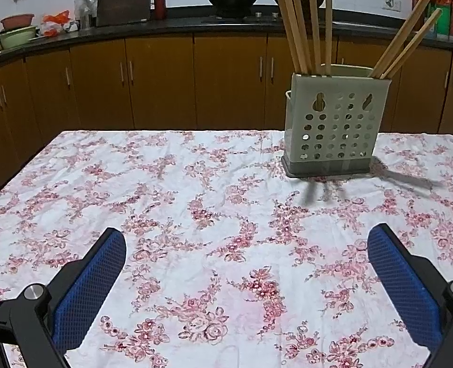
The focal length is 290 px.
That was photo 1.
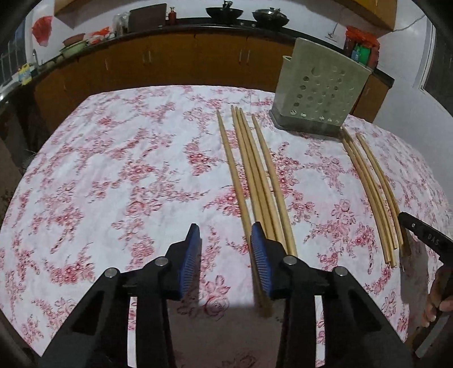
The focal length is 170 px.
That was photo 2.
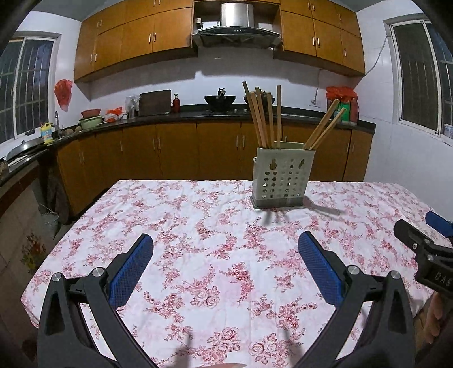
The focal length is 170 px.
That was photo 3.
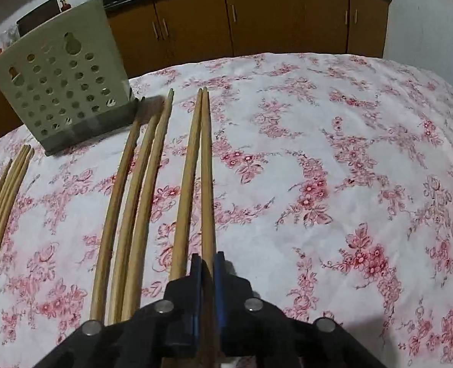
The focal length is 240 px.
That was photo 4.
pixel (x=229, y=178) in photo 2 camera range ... 180 millimetres
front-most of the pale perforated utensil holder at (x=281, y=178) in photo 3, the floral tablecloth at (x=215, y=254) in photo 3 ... the floral tablecloth
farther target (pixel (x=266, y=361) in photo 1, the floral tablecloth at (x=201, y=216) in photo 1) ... the floral tablecloth at (x=201, y=216) in photo 1
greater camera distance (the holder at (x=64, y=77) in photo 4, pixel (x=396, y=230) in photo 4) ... the holder at (x=64, y=77) in photo 4
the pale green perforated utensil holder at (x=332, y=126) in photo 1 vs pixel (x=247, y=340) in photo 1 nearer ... pixel (x=247, y=340) in photo 1
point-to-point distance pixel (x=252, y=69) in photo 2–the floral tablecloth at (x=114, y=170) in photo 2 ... 1345 millimetres
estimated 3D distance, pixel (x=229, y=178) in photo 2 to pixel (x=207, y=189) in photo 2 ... 26 millimetres
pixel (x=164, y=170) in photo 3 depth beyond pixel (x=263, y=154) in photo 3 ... 1281 millimetres
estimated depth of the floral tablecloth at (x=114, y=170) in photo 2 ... 171 millimetres
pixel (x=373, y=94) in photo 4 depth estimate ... 249 millimetres
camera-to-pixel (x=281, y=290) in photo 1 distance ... 245 millimetres
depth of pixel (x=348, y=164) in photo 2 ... 221 millimetres
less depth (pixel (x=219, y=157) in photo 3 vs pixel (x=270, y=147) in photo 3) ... pixel (x=270, y=147) in photo 3
